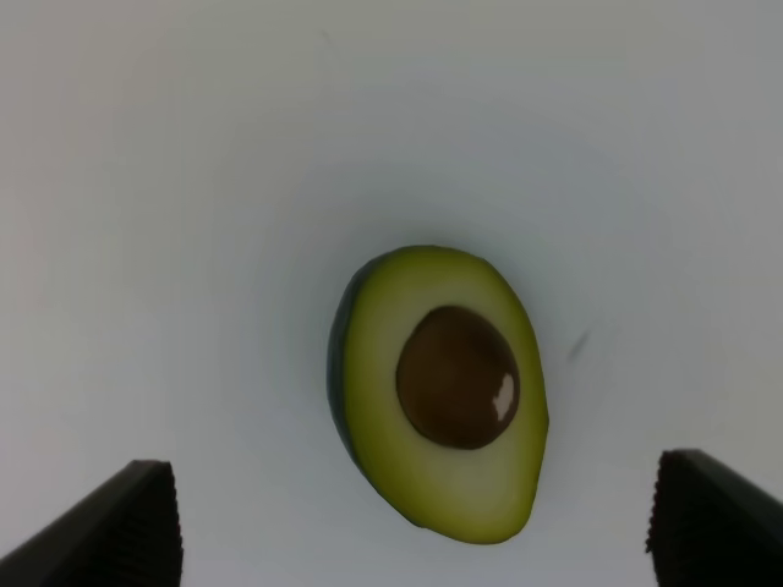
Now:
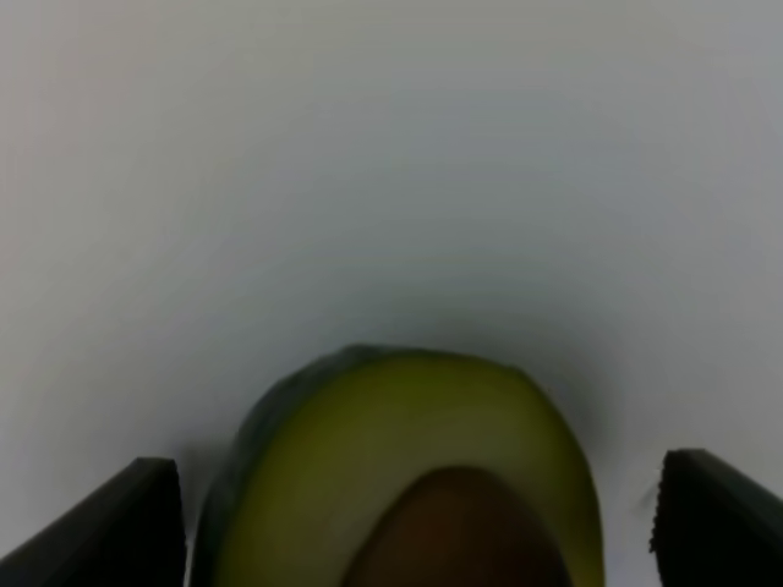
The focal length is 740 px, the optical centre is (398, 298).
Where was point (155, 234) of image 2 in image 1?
[282, 211]
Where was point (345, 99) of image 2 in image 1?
[379, 130]
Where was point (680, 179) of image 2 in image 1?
[577, 159]
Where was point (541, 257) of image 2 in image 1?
[499, 210]
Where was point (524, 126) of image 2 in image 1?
[481, 136]
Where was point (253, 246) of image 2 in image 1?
[335, 215]
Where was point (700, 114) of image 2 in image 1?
[584, 121]
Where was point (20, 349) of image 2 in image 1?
[214, 279]
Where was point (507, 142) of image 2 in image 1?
[472, 146]
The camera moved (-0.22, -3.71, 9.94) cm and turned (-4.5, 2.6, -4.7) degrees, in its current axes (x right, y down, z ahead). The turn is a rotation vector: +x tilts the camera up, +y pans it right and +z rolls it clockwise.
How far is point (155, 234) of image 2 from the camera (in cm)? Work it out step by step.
Match in image 1: (282, 211)
Lens distortion: small
Without the rotation = (282, 211) rotated by (4.5, -2.6, 4.7) degrees = (256, 140)
Shift in x = 256 - 155 = 101 px
Pixels from centre = 256 - 398 = -142 px
Depth = (focal length × move right - pixels from centre × move ahead) / shift = (740 × (-0.22) - (-142) × 9.94) / 101 = (-162.8 - (-1411.48)) / 101 = 1248.68 / 101 = 12.4 cm
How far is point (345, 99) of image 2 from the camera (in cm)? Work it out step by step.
Match in image 1: (379, 130)
Lens distortion: small
Without the rotation = (379, 130) rotated by (4.5, -2.6, 4.7) degrees = (361, 65)
Shift in y = 65 - 99 = -34 px
Pixels from centre = 65 - 298 = -233 px
Depth = (focal length × move down - pixels from centre × move ahead) / shift = (740 × (-3.71) - (-233) × 9.94) / (-34) = (-2745.4 - (-2316.02)) / (-34) = -429.38 / (-34) = 12.6 cm
